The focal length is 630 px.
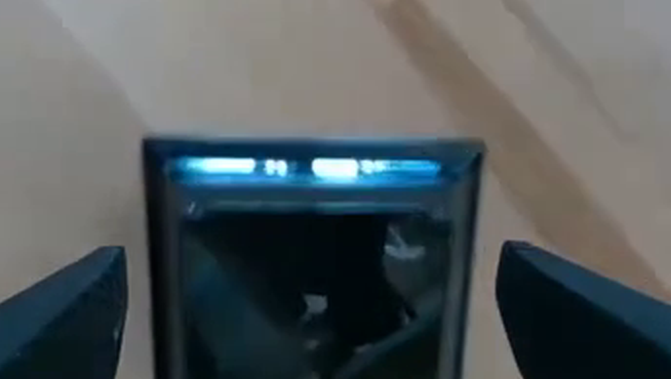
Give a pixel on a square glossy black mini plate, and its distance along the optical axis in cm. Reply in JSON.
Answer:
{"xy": [309, 336], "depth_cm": 11.7}

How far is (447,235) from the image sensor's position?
0.377 ft

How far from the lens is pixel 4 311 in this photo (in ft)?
0.238

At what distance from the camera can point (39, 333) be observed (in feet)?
0.222

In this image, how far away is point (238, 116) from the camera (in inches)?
4.63

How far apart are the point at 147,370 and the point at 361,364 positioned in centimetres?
4.7

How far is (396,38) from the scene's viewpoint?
116 millimetres

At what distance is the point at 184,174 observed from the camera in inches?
4.22

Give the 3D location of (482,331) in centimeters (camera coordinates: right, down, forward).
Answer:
(3.0, 2.9, 13.6)

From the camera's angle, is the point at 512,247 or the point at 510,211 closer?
the point at 512,247

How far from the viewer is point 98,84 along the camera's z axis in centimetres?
11.3

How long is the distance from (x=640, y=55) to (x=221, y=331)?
92mm

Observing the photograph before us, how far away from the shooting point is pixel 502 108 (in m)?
0.122

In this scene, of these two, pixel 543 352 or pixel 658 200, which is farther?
pixel 658 200

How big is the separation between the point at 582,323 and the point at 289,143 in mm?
57

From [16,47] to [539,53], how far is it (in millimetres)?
97

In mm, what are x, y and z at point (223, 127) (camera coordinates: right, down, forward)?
(-22, -12, 118)
